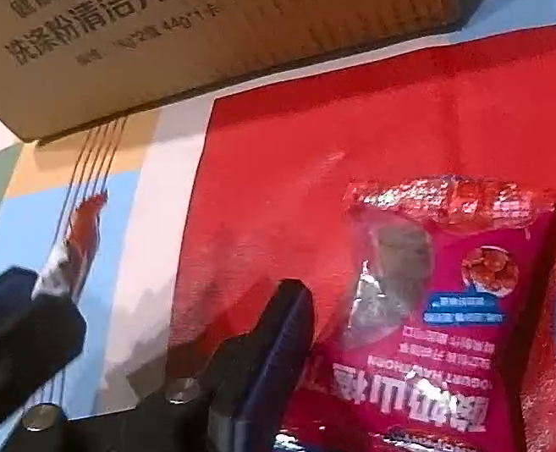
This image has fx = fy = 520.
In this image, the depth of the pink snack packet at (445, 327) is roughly 10.4 cm.
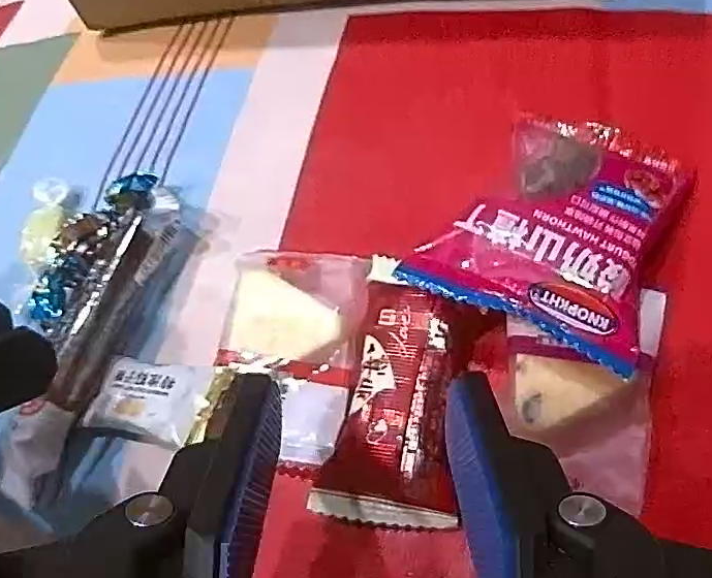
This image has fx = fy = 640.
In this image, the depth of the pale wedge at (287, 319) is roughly 16.7 cm.
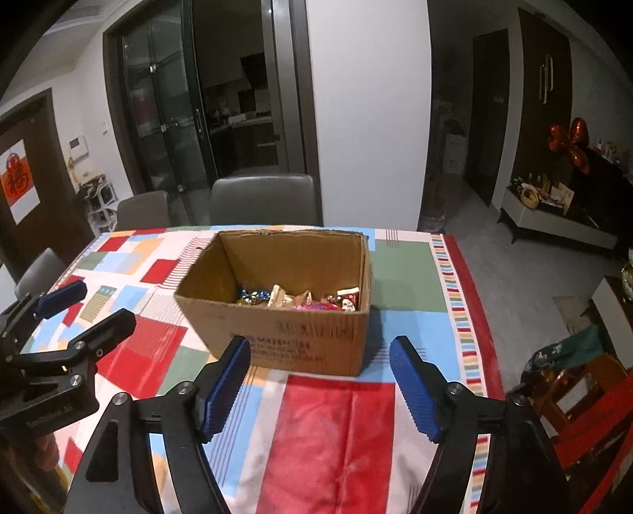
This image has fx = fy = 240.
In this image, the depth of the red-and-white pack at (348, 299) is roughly 38.8 cm.
